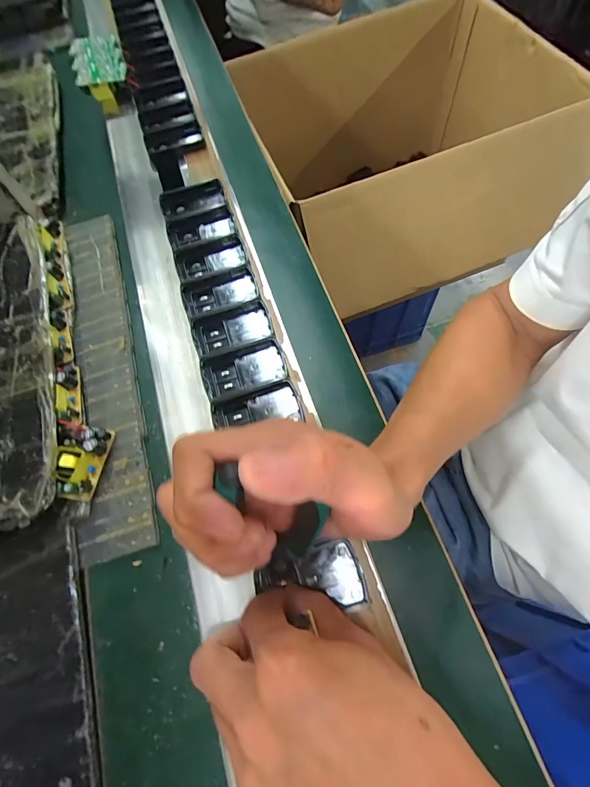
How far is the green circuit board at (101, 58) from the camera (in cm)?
49.8
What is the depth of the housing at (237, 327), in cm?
32.3
